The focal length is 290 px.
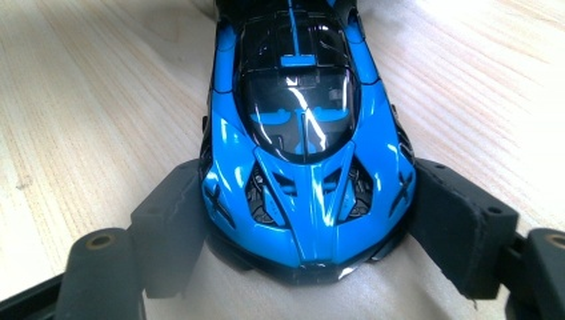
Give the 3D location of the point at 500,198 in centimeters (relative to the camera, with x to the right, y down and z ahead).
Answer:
(8.2, 1.4, 10.8)

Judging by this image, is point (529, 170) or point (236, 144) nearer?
point (236, 144)

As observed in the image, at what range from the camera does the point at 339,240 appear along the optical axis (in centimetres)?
8.3

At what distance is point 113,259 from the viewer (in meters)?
0.056

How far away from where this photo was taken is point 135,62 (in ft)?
0.482

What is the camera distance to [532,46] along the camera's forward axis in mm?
150

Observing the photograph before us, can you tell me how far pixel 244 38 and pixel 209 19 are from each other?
0.087m

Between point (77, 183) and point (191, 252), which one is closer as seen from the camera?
point (191, 252)

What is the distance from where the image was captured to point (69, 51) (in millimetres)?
152

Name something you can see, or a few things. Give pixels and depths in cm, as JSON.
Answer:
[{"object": "blue toy car", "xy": [300, 134], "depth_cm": 9.3}]

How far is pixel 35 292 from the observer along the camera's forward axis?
0.054 metres

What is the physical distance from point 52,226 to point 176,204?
70 millimetres

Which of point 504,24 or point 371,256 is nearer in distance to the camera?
point 371,256

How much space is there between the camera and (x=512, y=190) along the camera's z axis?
0.110 metres

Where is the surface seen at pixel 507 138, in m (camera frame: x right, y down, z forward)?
(0.095, -0.009, 0.122)

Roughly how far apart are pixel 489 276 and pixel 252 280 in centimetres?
6.5

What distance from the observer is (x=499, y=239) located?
0.061 meters

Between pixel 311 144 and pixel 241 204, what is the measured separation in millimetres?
28
